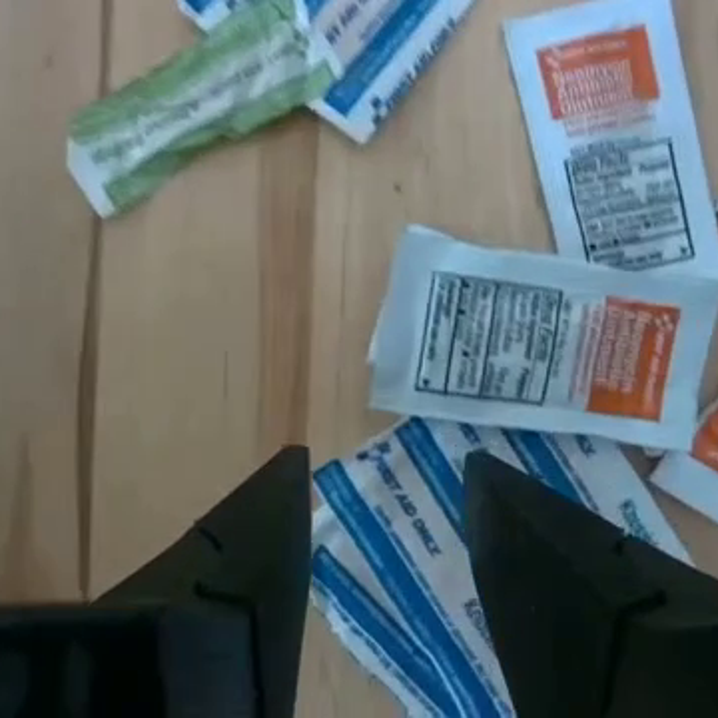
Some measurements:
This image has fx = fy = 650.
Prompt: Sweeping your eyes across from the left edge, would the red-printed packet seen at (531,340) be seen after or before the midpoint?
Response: after

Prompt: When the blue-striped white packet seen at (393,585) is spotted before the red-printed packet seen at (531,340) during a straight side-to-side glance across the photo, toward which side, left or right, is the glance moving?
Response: right

